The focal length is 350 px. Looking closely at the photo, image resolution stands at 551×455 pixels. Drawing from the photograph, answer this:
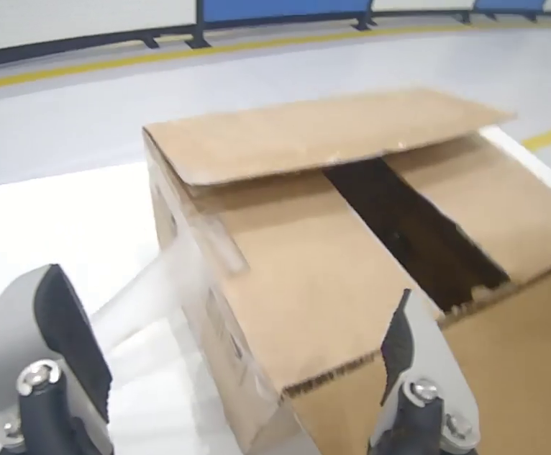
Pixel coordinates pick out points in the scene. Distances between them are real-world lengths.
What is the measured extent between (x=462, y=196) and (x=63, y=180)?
47.2 cm

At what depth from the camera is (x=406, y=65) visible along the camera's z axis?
8.189 ft

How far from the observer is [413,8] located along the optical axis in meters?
3.03

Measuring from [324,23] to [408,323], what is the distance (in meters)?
3.10

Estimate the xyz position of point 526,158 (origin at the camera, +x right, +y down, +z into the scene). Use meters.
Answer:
(0.449, -0.122, 0.675)

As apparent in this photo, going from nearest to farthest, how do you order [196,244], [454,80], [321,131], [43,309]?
[43,309] < [196,244] < [321,131] < [454,80]

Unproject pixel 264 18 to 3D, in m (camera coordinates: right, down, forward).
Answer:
(-0.084, -1.415, 2.510)

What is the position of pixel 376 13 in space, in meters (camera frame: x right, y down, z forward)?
(0.760, -1.627, 2.900)

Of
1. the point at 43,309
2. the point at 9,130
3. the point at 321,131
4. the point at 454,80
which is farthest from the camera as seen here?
the point at 454,80

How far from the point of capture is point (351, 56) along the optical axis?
247.3 centimetres

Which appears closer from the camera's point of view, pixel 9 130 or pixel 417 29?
pixel 9 130

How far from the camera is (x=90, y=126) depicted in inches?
65.69

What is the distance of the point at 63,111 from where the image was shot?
1.73 m

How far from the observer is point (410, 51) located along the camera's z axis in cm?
267.9

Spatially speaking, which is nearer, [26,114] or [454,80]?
[26,114]

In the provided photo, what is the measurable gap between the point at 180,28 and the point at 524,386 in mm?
2610

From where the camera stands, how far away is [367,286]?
0.21m

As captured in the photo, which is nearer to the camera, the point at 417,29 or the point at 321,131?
the point at 321,131

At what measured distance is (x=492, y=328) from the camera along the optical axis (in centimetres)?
19.9

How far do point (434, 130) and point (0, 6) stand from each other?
236.1cm

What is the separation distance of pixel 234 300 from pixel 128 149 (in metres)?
1.60

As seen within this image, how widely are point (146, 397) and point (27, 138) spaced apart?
1.75m

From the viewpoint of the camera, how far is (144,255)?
0.39 metres
